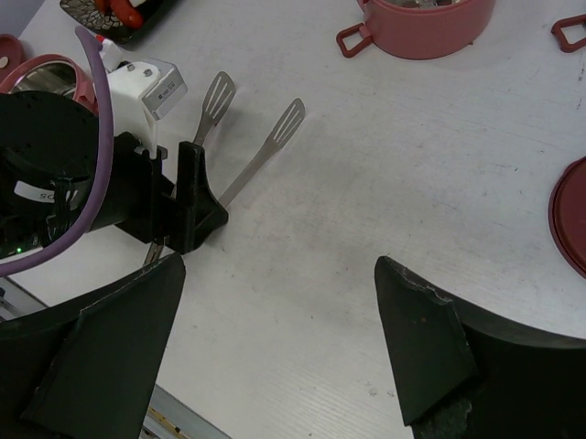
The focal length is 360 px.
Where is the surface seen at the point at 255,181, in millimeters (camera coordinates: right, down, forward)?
(-43, -50, 412)

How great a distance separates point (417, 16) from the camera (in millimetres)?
353

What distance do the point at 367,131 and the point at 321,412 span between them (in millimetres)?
289

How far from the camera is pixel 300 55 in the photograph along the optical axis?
45.1 centimetres

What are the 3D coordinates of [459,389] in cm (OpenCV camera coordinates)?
(3.6, 3.5, 7.6)

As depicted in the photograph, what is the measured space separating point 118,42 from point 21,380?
1.883ft

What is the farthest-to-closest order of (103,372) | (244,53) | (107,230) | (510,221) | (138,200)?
(244,53), (107,230), (510,221), (138,200), (103,372)

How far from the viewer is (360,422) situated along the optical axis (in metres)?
0.31

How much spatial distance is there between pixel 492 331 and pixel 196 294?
35.2cm

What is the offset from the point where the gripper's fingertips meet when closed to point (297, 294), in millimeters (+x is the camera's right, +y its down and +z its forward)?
(10, 53, 211)

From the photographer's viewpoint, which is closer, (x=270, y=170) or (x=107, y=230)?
(x=270, y=170)

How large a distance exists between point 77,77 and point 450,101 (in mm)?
446

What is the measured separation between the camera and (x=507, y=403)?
60 mm

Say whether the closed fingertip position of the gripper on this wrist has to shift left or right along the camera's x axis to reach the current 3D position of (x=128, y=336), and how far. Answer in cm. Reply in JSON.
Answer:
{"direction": "left", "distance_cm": 4.1}

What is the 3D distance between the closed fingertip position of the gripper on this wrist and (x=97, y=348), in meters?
0.08

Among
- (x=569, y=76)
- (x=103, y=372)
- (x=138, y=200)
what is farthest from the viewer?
(x=569, y=76)

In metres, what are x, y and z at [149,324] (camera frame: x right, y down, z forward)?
(-0.047, 0.032, 0.116)

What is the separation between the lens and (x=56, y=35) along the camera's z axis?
23.42 inches

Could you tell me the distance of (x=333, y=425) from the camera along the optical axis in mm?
317

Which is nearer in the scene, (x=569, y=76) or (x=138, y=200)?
(x=138, y=200)

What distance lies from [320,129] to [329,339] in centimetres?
23.0

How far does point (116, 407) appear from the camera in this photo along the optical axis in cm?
9.5

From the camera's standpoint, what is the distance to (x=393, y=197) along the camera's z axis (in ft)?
1.20

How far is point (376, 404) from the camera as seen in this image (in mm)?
313

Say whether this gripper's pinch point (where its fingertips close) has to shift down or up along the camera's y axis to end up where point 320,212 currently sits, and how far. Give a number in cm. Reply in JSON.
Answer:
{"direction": "up", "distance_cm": 2.9}

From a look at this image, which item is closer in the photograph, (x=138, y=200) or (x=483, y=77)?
(x=138, y=200)

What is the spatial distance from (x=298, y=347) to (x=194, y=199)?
171 millimetres
